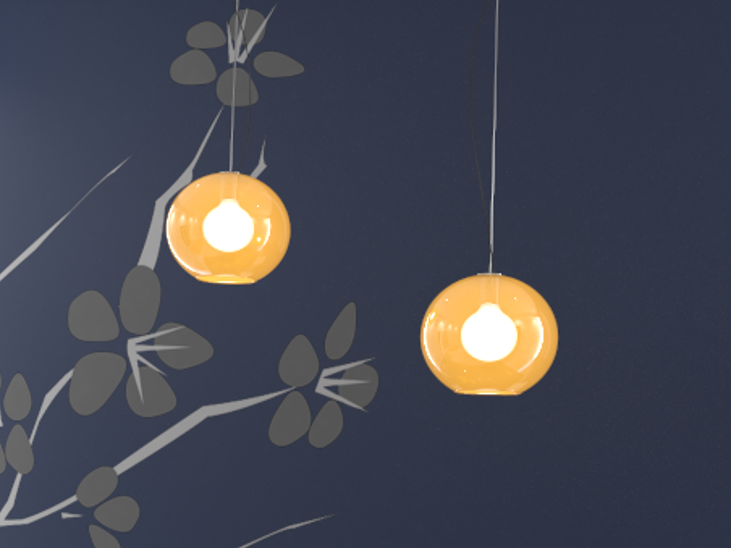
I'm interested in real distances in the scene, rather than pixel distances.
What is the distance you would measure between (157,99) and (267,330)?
1.18m

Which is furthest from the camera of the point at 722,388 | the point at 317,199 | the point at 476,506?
the point at 317,199

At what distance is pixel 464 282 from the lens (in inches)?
145

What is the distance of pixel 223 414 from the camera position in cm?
588

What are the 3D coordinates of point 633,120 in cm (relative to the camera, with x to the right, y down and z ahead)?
(97, -55, 526)

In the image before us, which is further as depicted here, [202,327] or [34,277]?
[34,277]

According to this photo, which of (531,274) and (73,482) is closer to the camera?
(531,274)

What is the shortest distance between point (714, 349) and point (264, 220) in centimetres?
183

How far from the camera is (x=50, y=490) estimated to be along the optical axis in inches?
245

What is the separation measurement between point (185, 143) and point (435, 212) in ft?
4.07

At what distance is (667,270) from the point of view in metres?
5.12

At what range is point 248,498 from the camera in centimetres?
576

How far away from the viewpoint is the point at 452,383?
3.68m

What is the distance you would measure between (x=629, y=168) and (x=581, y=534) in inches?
52.5

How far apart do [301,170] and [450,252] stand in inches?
30.2

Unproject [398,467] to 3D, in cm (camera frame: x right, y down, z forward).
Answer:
(13, 75, 548)

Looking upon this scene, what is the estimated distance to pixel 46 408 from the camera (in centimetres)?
630

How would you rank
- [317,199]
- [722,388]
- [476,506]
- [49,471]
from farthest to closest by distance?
[49,471] → [317,199] → [476,506] → [722,388]

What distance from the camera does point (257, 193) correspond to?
4057 millimetres

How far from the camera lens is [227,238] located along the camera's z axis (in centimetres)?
399

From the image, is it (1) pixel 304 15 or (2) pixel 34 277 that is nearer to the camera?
(1) pixel 304 15

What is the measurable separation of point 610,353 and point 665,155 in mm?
733

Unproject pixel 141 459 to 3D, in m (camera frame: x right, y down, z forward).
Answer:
(-0.95, 0.79, 6.03)
